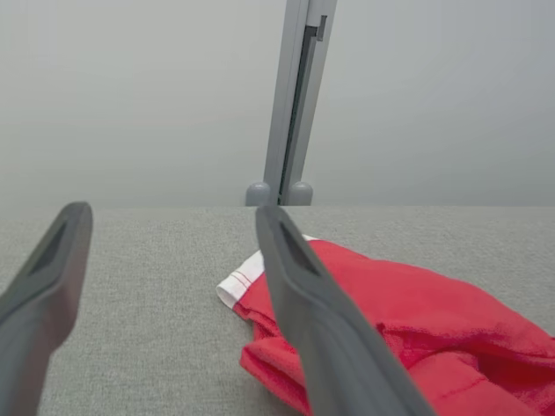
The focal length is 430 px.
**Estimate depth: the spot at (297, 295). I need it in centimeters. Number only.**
8.2

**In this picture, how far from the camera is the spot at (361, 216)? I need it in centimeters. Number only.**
43.5

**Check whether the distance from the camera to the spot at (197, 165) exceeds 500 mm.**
yes

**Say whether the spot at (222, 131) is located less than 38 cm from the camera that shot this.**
no

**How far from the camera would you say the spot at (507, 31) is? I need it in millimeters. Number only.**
659

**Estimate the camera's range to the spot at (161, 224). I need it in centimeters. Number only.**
38.0

